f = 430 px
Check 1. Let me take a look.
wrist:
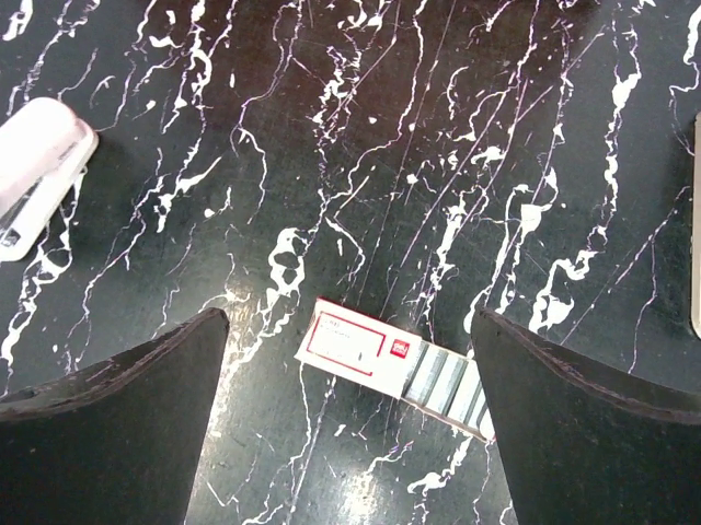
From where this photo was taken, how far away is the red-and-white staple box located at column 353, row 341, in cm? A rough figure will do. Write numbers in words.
twenty-six centimetres
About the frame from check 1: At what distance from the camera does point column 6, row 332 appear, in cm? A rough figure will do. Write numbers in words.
twenty-eight centimetres
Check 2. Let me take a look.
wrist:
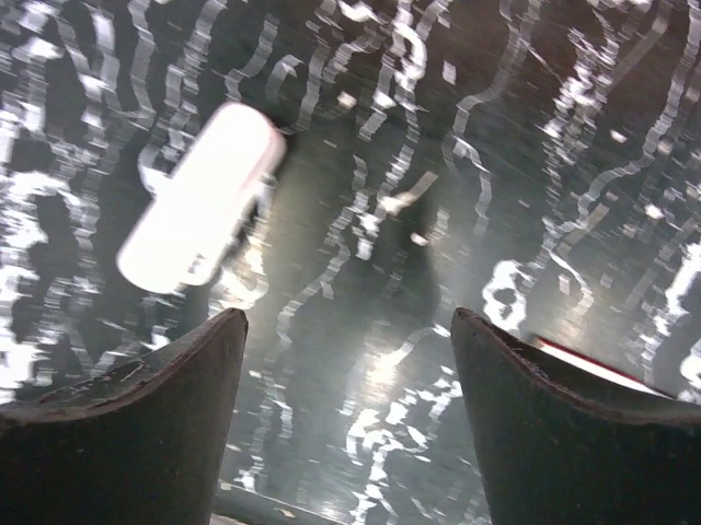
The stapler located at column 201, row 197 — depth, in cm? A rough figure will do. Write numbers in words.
twenty-one centimetres
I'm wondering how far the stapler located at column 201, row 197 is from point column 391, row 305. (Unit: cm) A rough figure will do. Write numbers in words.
twelve centimetres
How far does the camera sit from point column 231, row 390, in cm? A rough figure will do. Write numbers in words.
thirteen centimetres
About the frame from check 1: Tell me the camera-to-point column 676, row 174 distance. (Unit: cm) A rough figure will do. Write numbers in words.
twenty-eight centimetres
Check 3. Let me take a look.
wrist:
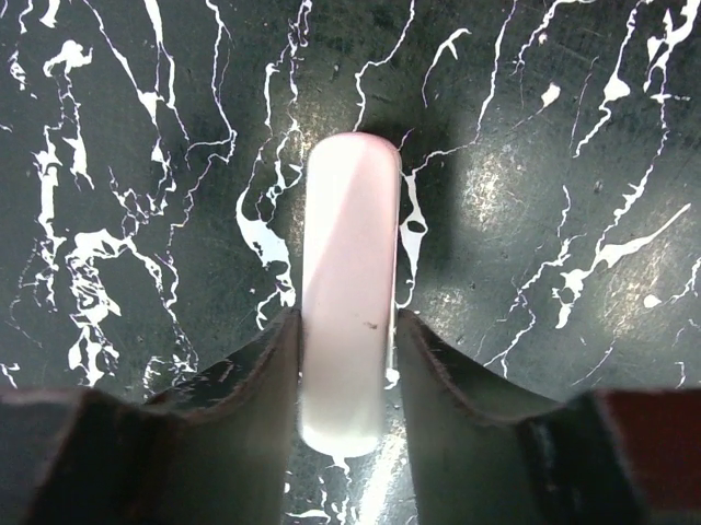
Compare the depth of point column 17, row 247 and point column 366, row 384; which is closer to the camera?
point column 366, row 384
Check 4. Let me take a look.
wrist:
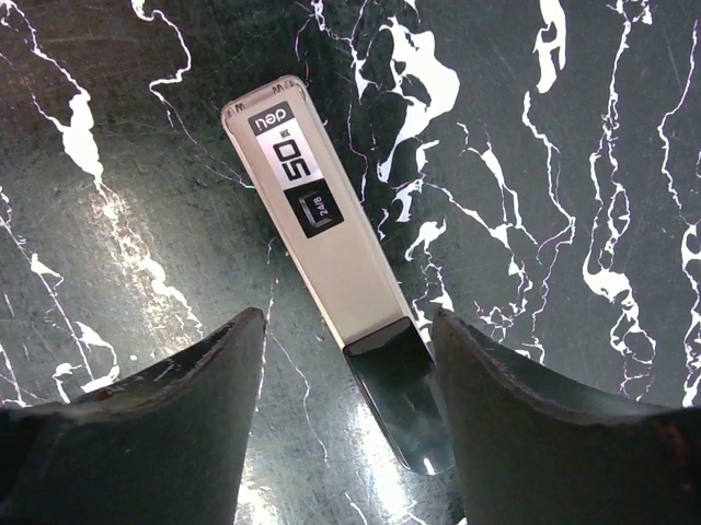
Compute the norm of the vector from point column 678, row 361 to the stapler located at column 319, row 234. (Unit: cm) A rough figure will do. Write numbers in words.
twenty-four centimetres
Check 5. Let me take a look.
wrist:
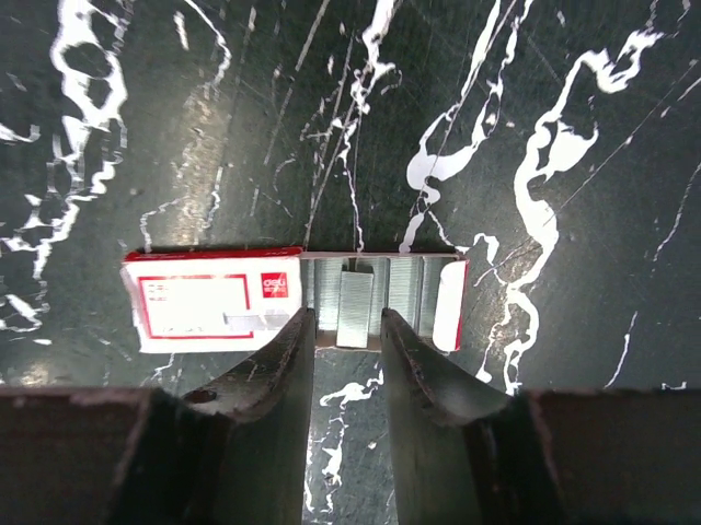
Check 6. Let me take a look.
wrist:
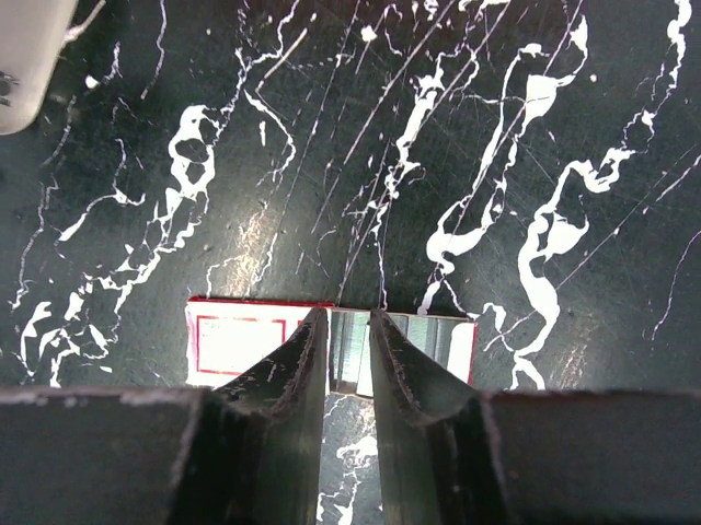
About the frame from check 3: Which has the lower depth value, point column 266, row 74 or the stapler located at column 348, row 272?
the stapler located at column 348, row 272
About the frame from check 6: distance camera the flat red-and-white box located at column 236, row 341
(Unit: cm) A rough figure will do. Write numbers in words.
twenty centimetres
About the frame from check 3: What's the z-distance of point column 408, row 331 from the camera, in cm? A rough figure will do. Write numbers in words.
twelve centimetres
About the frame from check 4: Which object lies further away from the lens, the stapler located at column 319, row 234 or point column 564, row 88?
point column 564, row 88
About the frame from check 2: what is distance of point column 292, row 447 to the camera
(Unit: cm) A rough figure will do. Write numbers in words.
twenty-eight centimetres
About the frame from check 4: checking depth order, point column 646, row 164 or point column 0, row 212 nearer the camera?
point column 0, row 212
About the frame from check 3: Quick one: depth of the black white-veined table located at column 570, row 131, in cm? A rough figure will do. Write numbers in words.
fifteen centimetres
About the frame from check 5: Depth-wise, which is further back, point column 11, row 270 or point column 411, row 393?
point column 11, row 270
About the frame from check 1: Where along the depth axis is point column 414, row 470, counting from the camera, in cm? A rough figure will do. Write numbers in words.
twenty-six centimetres
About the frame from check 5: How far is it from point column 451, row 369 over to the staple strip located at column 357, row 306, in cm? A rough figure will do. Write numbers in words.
eight centimetres
